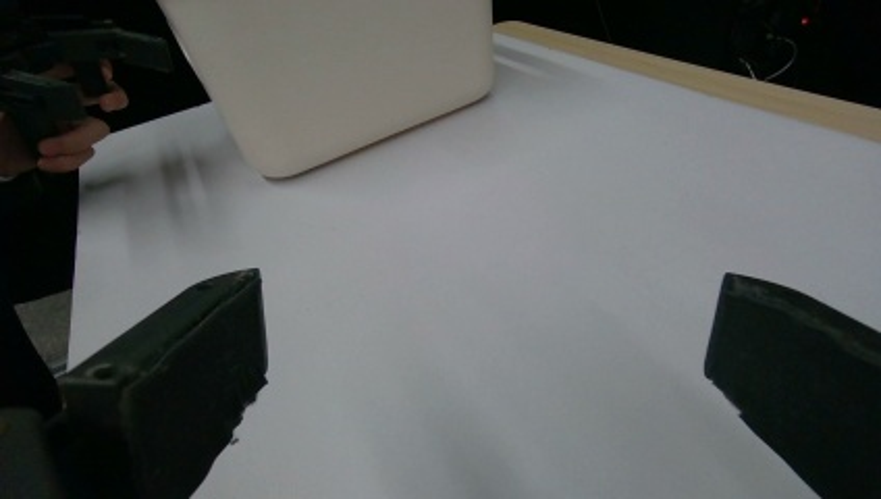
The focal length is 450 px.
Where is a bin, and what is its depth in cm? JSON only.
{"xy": [333, 71], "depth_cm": 34.3}
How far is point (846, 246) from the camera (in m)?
0.227
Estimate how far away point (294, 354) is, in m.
0.242
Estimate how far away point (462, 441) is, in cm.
18.9
